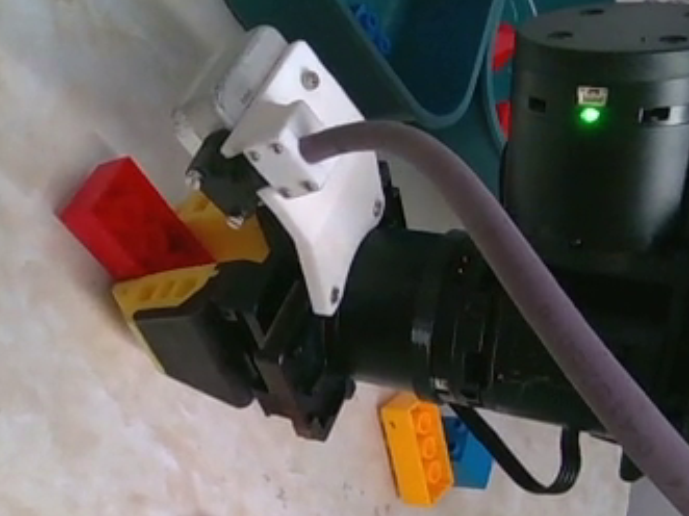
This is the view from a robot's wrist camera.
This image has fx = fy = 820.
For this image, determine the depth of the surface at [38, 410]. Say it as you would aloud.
thirty centimetres
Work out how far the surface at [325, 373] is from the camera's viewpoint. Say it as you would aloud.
twenty-nine centimetres
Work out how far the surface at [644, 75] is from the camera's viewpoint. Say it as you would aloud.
twenty-one centimetres
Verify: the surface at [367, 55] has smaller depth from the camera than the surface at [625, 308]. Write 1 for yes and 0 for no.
0
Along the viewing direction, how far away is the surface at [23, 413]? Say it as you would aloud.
twenty-nine centimetres
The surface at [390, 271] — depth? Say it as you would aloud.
twenty-seven centimetres
